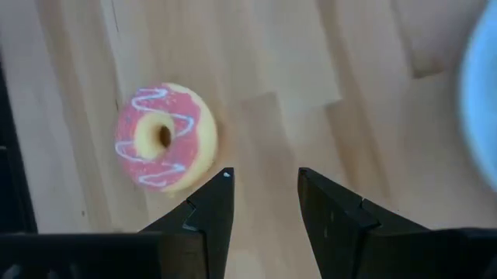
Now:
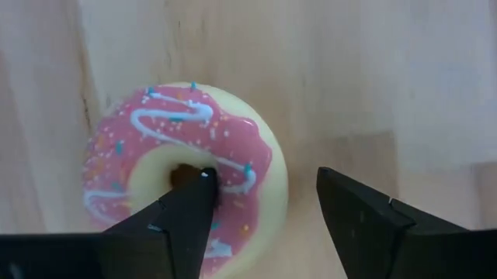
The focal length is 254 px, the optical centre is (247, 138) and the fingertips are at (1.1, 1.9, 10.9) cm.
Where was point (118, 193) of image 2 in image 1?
[129, 141]
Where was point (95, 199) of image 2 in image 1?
[120, 146]
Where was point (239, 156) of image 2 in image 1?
[182, 111]
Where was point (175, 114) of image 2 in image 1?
[151, 96]
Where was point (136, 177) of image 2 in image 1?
[136, 132]
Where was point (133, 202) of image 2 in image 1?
[137, 146]
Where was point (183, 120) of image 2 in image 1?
[154, 98]
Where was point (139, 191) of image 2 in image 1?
[138, 139]
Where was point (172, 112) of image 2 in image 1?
[149, 96]
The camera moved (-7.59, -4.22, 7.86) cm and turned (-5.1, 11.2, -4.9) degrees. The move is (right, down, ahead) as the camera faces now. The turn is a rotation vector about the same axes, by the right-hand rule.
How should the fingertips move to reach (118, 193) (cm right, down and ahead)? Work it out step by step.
Same point in image 1: (129, 141)
Lens distortion: small
Corrected for the turn = (129, 141) rotated by (5.1, -11.2, 4.9) degrees = (62, 104)
Disparity in y = 104 - 193 = -89 px
Pixels from centre = 104 - 138 = -34 px
Depth = (focal length * move down - pixels from centre * move ahead) / disparity = (254 * (-4.22) - (-34) * 7.86) / (-89) = (-1071.88 - (-267.24)) / (-89) = -804.64 / (-89) = 9.0 cm
Right of the camera = (x - centre x) * depth / focal length = (118 - 247) * 9.0 / 254 = -4.6 cm
Down from the camera = (y - centre y) * depth / focal length = (193 - 138) * 9.0 / 254 = 1.9 cm
From the fingertips = (right, down, depth) - fingertips = (-4.6, 1.9, 9.0) - (1.1, 1.9, 10.9) = (-5.7, 0.0, -1.9) cm
Would the fingertips close on that exact spot? no
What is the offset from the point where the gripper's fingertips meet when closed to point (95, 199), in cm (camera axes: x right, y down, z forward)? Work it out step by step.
Same point in image 1: (120, 146)
Lens distortion: small
Corrected for the turn = (120, 146) rotated by (5.1, -11.2, 4.9) degrees = (50, 108)
Disparity in y = 108 - 199 = -91 px
Pixels from centre = 108 - 138 = -30 px
Depth = (focal length * move down - pixels from centre * move ahead) / disparity = (254 * (-4.22) - (-30) * 7.86) / (-91) = (-1071.88 - (-235.8)) / (-91) = -836.08 / (-91) = 9.2 cm
Right of the camera = (x - centre x) * depth / focal length = (95 - 247) * 9.2 / 254 = -5.5 cm
Down from the camera = (y - centre y) * depth / focal length = (199 - 138) * 9.2 / 254 = 2.2 cm
From the fingertips = (right, down, depth) - fingertips = (-5.5, 2.2, 9.2) - (1.1, 1.9, 10.9) = (-6.6, 0.3, -1.7) cm
Would the fingertips close on that exact spot? no
